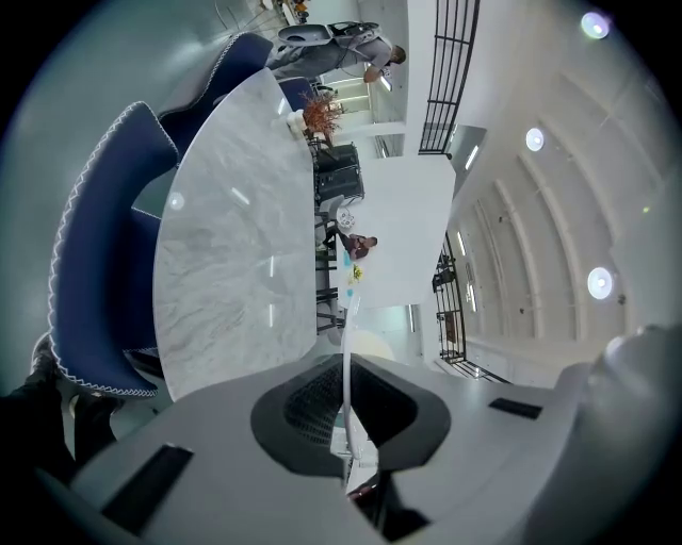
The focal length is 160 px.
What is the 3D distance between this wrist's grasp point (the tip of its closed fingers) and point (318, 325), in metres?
1.595

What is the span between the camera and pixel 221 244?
267mm

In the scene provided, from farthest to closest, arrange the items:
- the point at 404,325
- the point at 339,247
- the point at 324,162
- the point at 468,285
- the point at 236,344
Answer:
the point at 468,285, the point at 404,325, the point at 324,162, the point at 339,247, the point at 236,344

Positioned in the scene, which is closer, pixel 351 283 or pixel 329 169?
pixel 351 283

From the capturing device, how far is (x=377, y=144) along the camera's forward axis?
16.635 feet

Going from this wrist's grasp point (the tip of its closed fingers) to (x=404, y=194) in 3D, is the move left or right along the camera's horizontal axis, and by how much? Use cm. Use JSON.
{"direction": "right", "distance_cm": 142.6}

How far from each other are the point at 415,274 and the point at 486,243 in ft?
15.712

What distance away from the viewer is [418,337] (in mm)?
4860

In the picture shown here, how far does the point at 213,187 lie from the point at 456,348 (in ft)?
19.416

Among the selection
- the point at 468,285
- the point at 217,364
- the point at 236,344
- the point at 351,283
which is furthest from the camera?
the point at 468,285

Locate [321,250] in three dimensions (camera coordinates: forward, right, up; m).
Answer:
(3.175, -0.439, 0.485)

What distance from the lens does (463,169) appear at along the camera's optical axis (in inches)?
170.89

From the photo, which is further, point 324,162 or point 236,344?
point 324,162

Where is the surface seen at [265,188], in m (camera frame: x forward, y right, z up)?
(0.425, -0.233, 0.260)

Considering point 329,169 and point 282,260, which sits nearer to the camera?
point 282,260

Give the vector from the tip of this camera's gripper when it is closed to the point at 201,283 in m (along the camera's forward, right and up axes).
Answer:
(0.110, -0.246, 0.038)

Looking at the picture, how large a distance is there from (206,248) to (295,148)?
27.87 inches

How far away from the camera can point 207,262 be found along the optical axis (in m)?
0.234

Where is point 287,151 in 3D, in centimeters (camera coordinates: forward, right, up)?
(56.3, -23.7, 52.3)

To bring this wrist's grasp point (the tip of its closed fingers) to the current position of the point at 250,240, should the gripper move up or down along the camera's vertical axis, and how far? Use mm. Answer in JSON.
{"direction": "up", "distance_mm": 139}

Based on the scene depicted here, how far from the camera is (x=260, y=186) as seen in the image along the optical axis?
0.398 meters

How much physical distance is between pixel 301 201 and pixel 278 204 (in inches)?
8.52

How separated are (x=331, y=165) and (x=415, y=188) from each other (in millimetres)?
2023

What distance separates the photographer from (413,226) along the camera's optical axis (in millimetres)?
3238

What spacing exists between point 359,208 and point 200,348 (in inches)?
145.54

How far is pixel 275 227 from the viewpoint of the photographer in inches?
18.68

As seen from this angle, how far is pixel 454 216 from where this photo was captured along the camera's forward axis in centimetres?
617.4
